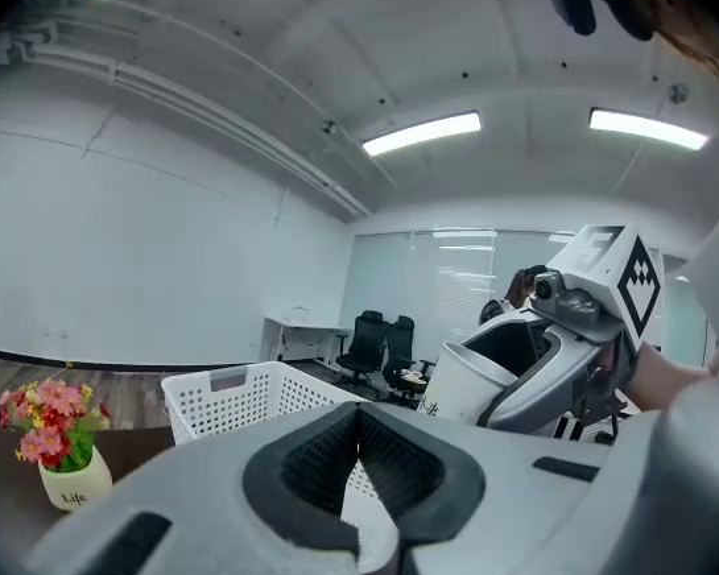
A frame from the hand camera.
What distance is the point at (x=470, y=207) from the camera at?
7.8 feet
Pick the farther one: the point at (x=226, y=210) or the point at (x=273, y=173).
The point at (x=273, y=173)
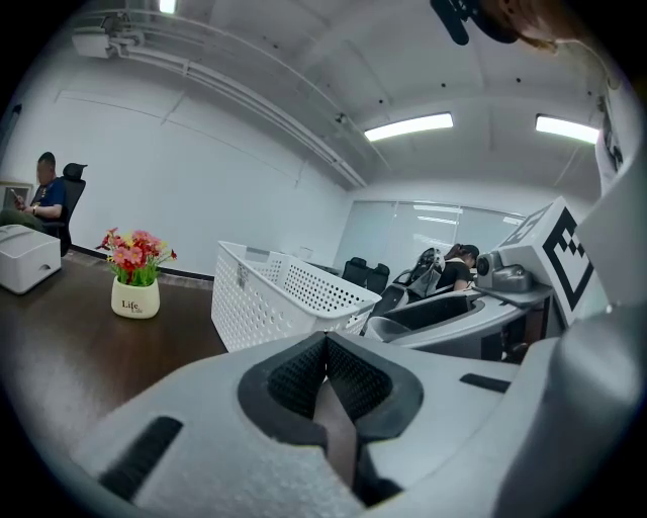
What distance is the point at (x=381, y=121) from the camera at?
6.7 feet
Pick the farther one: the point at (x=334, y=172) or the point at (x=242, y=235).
The point at (x=334, y=172)
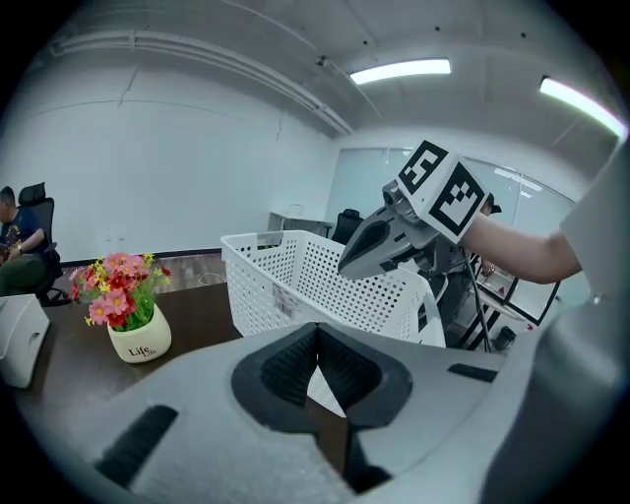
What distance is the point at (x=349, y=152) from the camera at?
8.8 feet
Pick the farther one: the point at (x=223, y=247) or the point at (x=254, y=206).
The point at (x=254, y=206)
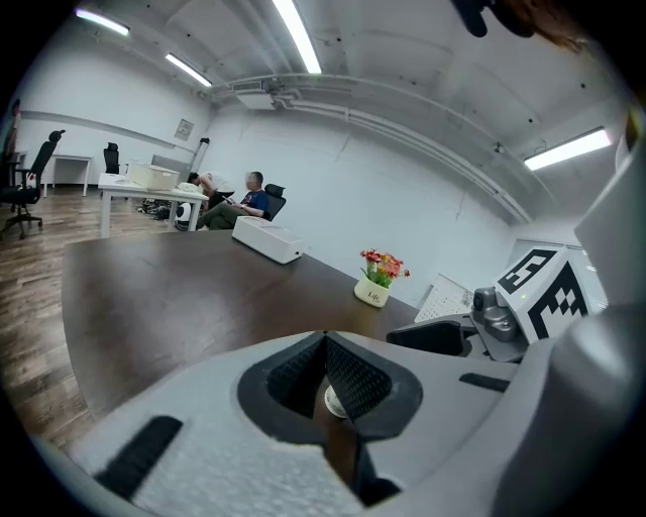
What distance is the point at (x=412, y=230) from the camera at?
7.9 feet
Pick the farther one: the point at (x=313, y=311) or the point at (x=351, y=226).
The point at (x=351, y=226)
